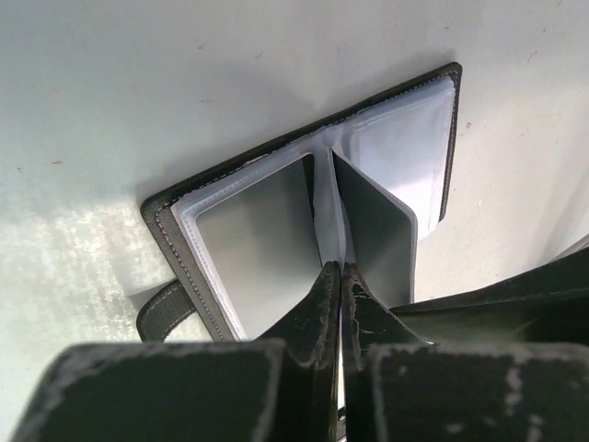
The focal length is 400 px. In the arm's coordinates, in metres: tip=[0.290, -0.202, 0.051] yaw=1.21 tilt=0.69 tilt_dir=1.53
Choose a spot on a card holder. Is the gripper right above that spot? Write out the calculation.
Card holder: pixel (330, 195)
Spot straight below the gripper: (286, 219)
Offset right in the image ~ 0.016 m
Offset up in the image ~ 0.011 m
Image right, in the arm's axes = (cos(yaw), sin(yaw)) = (cos(1.21), sin(1.21)) = (0.353, 0.936)
Image up, in the arm's axes = (-sin(yaw), cos(yaw)) = (-0.936, 0.353)
Move = offset right * image right + offset up * image up = 0.016 * (0.353, 0.936) + 0.011 * (-0.936, 0.353) = (-0.005, 0.019) m
Goal = tip + move = (0.290, -0.202) + (-0.005, 0.019) = (0.285, -0.183) m
Distance to move = sqrt((-0.005)**2 + 0.019**2) = 0.01965 m
Lined up (within 0.02 m)? 0.01965 < 0.02, so yes
